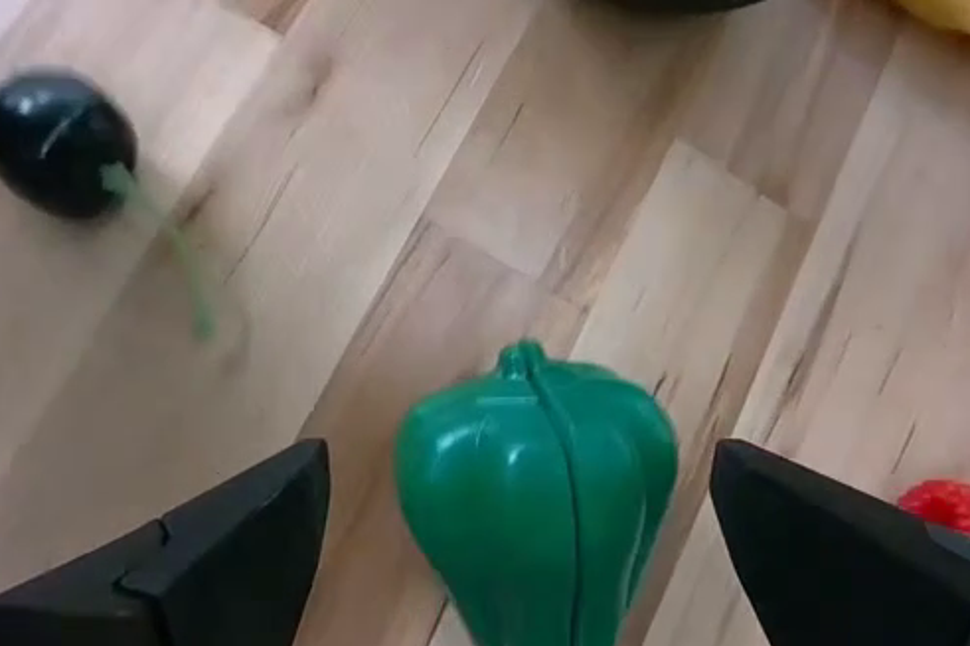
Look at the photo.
If the gripper's shell got scuffed by the dark cherry at pixel (54, 139), which side, left or right in the camera's view, would the scuff least likely be on? -> right
Copying the photo's arrangement of the dark cherry at pixel (54, 139) and the green toy pepper at pixel (536, 502) onto a shelf, which side would the dark cherry at pixel (54, 139) occupy, right or left? -> left
